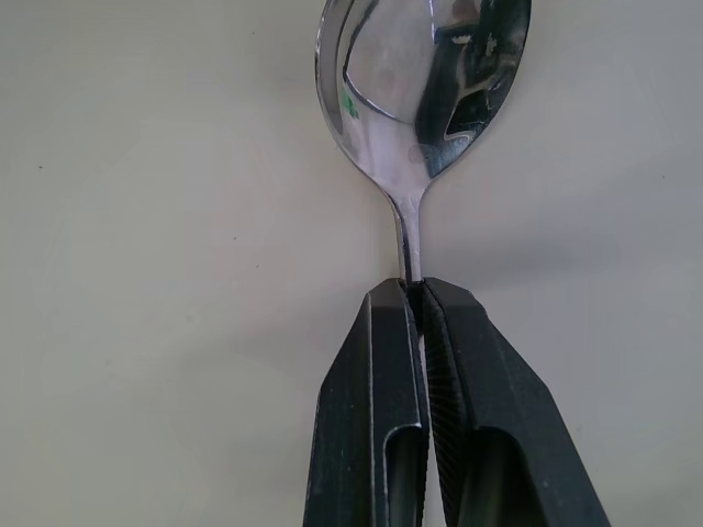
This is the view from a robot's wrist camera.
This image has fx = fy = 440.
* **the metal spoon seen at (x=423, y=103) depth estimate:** 0.094 metres.
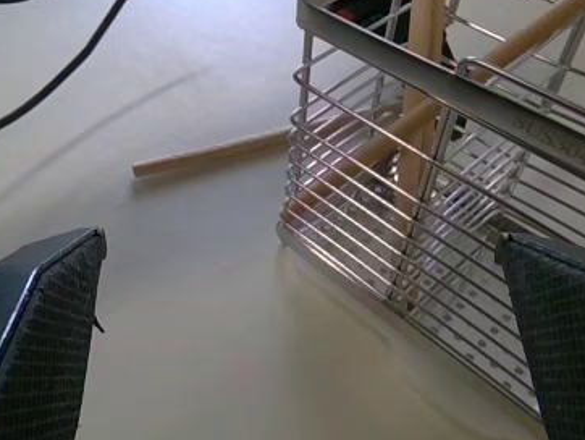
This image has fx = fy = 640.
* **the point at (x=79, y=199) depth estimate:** 0.337 metres.
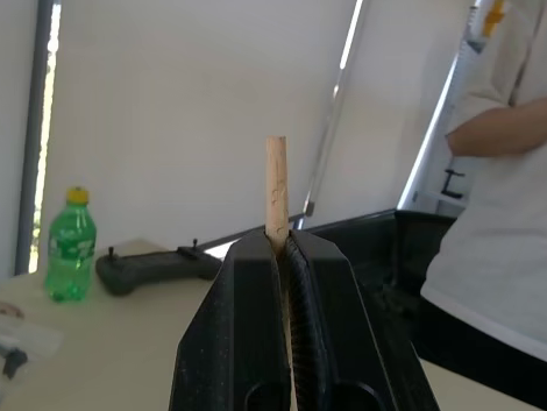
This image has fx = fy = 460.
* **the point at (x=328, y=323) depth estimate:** 0.067 metres.
